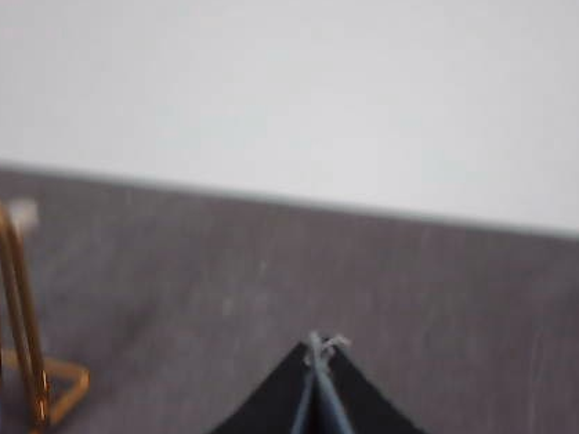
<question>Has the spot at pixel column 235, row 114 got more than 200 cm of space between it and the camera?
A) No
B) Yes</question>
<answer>A) No</answer>
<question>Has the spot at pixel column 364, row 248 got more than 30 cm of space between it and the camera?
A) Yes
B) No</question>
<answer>A) Yes</answer>
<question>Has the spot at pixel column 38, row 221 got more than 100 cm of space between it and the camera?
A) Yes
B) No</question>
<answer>B) No</answer>
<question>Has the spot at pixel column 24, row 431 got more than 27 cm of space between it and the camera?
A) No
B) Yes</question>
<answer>B) Yes</answer>
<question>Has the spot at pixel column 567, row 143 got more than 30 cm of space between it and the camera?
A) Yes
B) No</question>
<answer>A) Yes</answer>
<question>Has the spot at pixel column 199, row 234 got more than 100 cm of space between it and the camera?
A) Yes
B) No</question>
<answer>B) No</answer>
